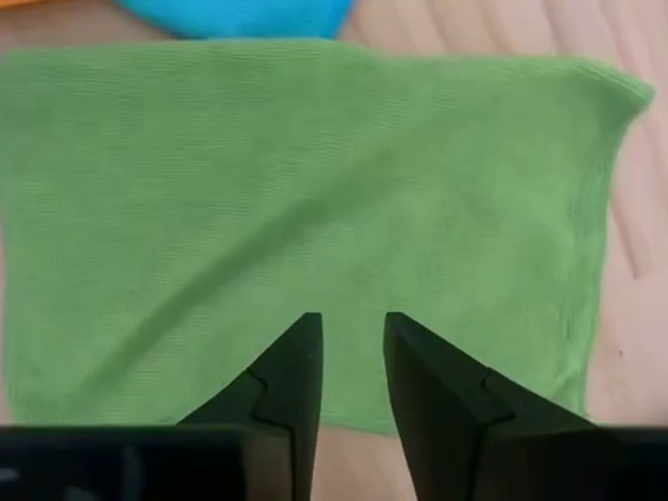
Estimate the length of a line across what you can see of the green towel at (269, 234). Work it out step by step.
True span ≈ 29.6 cm
Edges: (3, 227), (603, 243)
Span in the image = √((603 - 3)² + (243 - 227)²) = 600 px
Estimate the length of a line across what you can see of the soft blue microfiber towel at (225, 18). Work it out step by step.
True span ≈ 9.4 cm
Edges: (141, 18), (344, 18)
Span in the image = 344 - 141 = 203 px
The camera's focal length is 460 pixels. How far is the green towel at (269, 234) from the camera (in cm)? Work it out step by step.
Depth = focal length × true span / span in the image = 460 × 29.6 / 600 = 22.7 cm
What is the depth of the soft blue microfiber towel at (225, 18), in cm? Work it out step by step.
Depth = focal length × true span / span in the image = 460 × 9.4 / 203 = 21.3 cm
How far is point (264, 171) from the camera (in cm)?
21.3
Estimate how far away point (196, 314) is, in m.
0.215
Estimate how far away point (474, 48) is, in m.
0.228
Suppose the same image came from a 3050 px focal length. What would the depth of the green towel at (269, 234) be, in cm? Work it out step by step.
Depth = focal length × true span / span in the image = 3050 × 29.6 / 600 = 150.5 cm
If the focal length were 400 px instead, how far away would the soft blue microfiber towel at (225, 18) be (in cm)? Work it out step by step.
Depth = focal length × true span / span in the image = 400 × 9.4 / 203 = 18.5 cm
